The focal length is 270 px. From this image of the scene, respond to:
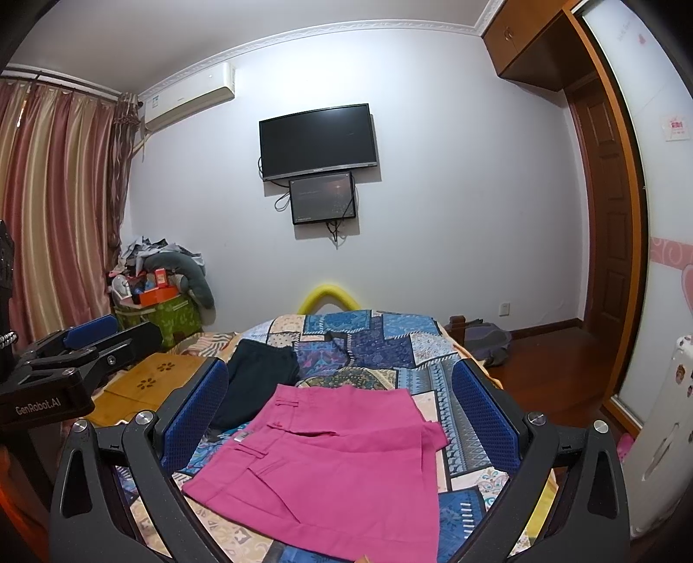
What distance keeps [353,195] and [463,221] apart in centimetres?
74.3

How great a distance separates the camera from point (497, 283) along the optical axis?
5.431 feet

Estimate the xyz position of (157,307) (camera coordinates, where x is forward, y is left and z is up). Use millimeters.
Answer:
(1425, 1162, -132)

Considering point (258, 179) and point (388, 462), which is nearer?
point (388, 462)

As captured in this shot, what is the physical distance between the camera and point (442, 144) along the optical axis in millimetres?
1486

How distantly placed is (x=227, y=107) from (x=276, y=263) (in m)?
1.278

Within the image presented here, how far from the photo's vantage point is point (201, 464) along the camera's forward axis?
1.031ft

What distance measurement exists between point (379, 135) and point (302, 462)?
1.739m

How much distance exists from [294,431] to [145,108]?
257.6 centimetres

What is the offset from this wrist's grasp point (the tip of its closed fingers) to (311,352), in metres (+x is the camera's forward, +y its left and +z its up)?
(0.757, 0.093, -0.184)

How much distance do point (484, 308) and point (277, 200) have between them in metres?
1.610

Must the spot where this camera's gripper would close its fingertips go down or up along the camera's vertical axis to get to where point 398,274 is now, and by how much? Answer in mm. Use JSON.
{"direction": "up", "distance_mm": 116}

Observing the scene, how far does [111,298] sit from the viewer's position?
148.1cm

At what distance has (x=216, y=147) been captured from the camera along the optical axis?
162.5cm

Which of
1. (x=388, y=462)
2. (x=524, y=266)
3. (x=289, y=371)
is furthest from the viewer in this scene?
(x=524, y=266)

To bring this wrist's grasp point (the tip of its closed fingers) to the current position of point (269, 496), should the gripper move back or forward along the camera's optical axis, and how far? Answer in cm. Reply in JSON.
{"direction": "forward", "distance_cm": 10.7}

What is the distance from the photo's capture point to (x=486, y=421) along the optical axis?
0.079 m

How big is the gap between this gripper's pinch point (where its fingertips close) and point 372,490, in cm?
28.5

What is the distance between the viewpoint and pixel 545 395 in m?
1.087

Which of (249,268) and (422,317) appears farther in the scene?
(249,268)

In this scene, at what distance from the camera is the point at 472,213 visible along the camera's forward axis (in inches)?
61.78

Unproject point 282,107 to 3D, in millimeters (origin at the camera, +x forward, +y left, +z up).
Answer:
(1519, 391, 1238)

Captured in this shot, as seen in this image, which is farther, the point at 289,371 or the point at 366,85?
the point at 366,85

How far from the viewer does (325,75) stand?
1.436 metres

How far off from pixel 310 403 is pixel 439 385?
304 millimetres

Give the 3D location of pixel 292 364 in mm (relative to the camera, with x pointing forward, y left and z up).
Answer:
(705, 126, -210)

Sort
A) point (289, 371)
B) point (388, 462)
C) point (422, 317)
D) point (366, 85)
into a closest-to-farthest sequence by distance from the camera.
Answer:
point (388, 462) < point (289, 371) < point (422, 317) < point (366, 85)
